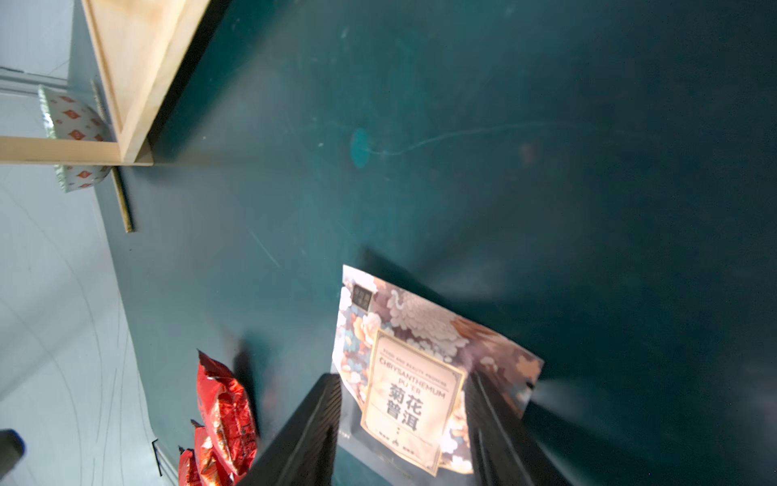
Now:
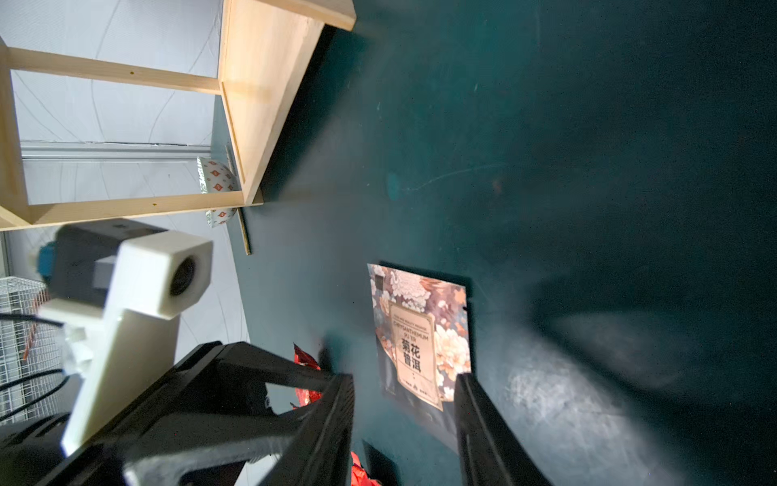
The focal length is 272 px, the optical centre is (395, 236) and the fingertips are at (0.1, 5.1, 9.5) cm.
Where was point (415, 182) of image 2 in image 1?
[397, 143]
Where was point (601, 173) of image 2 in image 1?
[695, 143]
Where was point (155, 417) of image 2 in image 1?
out of view
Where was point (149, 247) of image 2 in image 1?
out of view
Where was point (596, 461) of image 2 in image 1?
out of view
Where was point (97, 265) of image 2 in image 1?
out of view
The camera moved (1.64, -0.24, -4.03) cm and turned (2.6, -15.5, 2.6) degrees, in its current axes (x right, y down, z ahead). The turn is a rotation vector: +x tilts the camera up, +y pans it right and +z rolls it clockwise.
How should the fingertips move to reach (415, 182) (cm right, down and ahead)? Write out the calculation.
Same point in image 1: (397, 143)
Lens distortion: small
Without the rotation = (397, 143) rotated by (-2.6, 15.5, -2.6) degrees = (468, 152)
Shift in x = 468 − 415 = 53 px
Pixels from centre = 468 − 395 = 73 px
Depth = (focal length × move right − pixels from centre × move ahead) ÷ shift = (272 × 1.64 − 73 × (-4.03)) ÷ 53 = (446.08 − (-294.19)) ÷ 53 = 740.27 ÷ 53 = 14.0 cm
Right of the camera ≈ 1.0 cm
Down from the camera ≈ -2.6 cm
From the fingertips = (right, down, depth) − fingertips = (1.0, -2.6, 14.0) − (0.1, 5.1, 9.5) = (0.9, -7.7, 4.5) cm
Between the fingers? no
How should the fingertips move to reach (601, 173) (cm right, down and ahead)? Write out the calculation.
Same point in image 1: (695, 143)
Lens distortion: small
Without the rotation = (695, 143) rotated by (-2.6, 15.5, -2.6) degrees = (917, 94)
Shift in x = 917 − 601 = 316 px
Pixels from centre = 917 − 395 = 522 px
Depth = (focal length × move right − pixels from centre × move ahead) ÷ shift = (272 × 1.64 − 522 × (-4.03)) ÷ 316 = (446.08 − (-2103.66)) ÷ 316 = 2549.74 ÷ 316 = 8.1 cm
Right of the camera ≈ 6.1 cm
Down from the camera ≈ -1.7 cm
From the fingertips = (right, down, depth) − fingertips = (6.1, -1.7, 8.1) − (0.1, 5.1, 9.5) = (6.0, -6.8, -1.4) cm
Between the fingers? no
